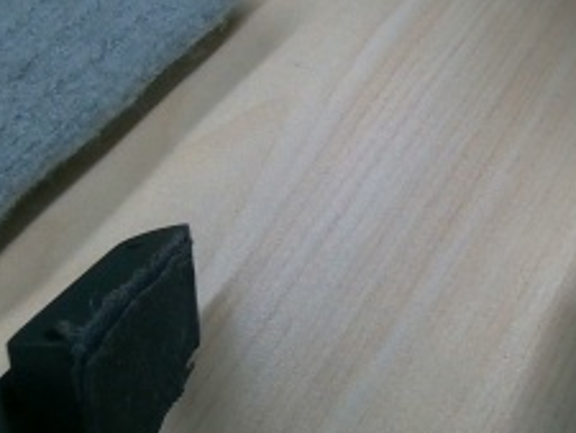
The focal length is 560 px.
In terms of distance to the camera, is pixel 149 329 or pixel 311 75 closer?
pixel 149 329

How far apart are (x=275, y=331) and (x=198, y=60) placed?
72 mm

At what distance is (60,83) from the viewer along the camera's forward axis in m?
0.121

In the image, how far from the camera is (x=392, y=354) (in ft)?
0.326

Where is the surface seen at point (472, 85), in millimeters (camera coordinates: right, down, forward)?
(44, -31, 127)

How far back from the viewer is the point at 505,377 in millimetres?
95

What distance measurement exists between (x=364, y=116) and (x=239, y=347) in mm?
58

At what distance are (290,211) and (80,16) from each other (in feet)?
0.216

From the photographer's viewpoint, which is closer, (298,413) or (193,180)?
(298,413)

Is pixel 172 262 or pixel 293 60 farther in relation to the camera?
pixel 293 60

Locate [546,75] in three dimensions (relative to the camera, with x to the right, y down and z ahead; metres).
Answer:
(0.062, -0.034, 0.126)

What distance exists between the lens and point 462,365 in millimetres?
97

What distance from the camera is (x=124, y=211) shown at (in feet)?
0.398

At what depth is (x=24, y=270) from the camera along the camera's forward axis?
117 millimetres

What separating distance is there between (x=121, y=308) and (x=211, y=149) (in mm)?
61

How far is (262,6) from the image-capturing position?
0.147m

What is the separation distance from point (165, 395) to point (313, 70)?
8.4cm

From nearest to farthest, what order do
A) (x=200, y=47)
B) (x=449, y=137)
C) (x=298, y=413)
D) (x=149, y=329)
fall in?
(x=149, y=329) < (x=298, y=413) < (x=449, y=137) < (x=200, y=47)

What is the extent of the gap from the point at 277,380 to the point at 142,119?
6.9 cm

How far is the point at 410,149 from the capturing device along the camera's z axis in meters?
0.120

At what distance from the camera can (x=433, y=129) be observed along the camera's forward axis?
12.2 cm

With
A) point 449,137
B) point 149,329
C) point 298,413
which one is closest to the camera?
point 149,329

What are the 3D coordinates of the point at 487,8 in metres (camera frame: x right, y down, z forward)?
(0.052, -0.054, 0.139)
